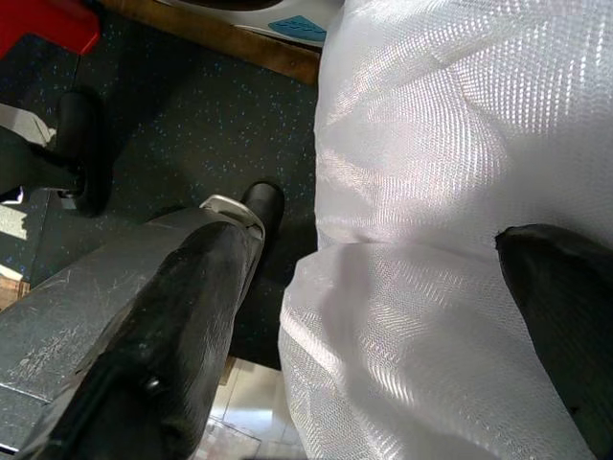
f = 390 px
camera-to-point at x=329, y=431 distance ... 13 cm
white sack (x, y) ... x=460, y=144
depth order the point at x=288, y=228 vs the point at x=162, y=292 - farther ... The point at x=288, y=228
